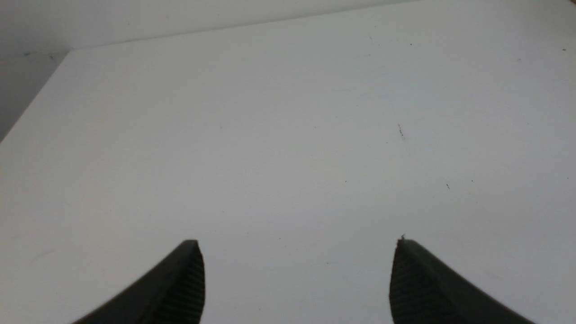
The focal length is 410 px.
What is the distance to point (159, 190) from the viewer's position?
33.4 centimetres

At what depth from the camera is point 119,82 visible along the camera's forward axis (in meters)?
0.47

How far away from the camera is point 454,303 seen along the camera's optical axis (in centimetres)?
8.2

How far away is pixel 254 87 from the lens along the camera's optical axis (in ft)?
1.41

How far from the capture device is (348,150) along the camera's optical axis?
346mm

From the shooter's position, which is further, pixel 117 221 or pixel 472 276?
pixel 117 221

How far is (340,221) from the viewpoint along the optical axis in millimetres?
294

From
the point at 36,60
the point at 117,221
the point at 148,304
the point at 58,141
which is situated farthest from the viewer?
the point at 36,60

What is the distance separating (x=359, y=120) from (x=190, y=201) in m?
0.17

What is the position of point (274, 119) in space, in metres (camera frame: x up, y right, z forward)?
(0.045, -0.015, 0.387)

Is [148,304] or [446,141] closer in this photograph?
[148,304]

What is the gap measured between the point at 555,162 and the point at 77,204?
38.0 cm

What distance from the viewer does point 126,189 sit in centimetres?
33.9

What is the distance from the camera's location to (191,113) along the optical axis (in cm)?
40.8

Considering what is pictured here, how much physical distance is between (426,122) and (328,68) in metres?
0.13

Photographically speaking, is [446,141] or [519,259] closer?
[519,259]

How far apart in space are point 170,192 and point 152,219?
0.092 feet

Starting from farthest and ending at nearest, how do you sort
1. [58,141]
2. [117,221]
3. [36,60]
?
1. [36,60]
2. [58,141]
3. [117,221]

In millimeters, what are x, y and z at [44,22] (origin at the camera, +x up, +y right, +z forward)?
(184, -313, 519)

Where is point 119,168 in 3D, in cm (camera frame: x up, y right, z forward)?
(-0.1, -15.1, 35.9)

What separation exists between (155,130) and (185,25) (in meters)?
0.21

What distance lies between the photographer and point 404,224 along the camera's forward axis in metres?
0.29

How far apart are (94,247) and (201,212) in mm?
80
